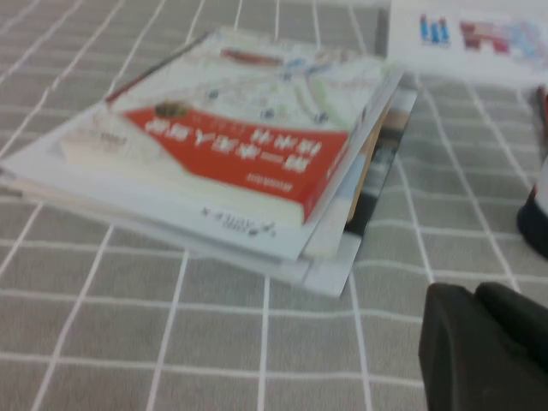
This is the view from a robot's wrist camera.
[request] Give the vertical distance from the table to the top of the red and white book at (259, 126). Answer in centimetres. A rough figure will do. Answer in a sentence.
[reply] Its top is 3cm up.
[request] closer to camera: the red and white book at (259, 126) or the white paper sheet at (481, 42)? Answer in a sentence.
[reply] The red and white book is closest.
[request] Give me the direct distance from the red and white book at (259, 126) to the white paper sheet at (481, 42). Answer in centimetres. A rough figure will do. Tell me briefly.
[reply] About 36cm, straight-line.
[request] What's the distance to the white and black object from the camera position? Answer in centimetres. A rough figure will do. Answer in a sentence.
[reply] That's 33cm.
